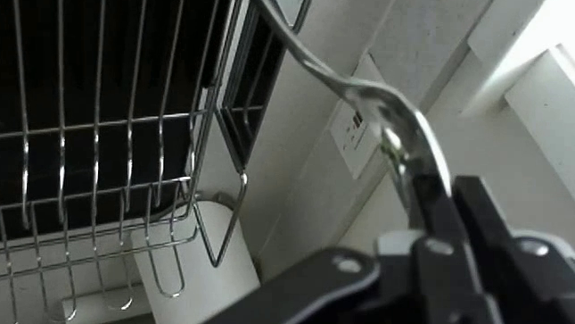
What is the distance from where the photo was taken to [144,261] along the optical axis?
786 mm

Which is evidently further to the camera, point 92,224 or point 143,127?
point 92,224

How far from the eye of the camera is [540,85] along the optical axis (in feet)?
1.636

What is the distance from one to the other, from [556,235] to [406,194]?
15.11 inches

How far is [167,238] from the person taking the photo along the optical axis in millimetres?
689

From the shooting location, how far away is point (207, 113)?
544 millimetres

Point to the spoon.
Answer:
(286,31)

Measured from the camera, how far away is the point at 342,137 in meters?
0.749

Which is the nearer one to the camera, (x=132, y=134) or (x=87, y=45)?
(x=87, y=45)

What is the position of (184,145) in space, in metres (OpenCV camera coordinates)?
(-0.089, -0.015, 0.574)

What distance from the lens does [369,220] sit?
752 millimetres

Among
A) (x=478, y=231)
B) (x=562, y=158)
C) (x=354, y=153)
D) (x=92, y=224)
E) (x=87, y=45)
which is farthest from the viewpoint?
(x=354, y=153)

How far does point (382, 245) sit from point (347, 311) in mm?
27

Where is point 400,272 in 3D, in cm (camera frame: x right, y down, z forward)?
(2.2, 2.1, 12.6)

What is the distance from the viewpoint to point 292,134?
781 millimetres

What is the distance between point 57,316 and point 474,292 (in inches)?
35.61

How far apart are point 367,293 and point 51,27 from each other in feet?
1.186

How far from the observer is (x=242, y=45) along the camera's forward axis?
0.489m
